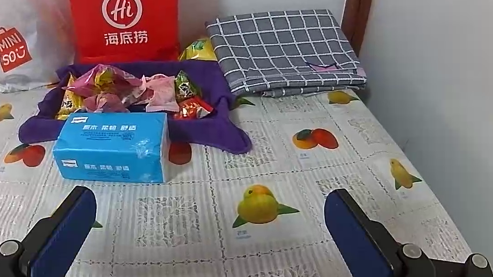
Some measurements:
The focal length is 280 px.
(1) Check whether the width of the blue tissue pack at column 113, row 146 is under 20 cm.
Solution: Yes.
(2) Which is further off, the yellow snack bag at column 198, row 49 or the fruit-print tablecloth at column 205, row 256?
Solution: The yellow snack bag.
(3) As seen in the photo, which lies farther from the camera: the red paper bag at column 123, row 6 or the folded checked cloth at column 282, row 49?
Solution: The folded checked cloth.
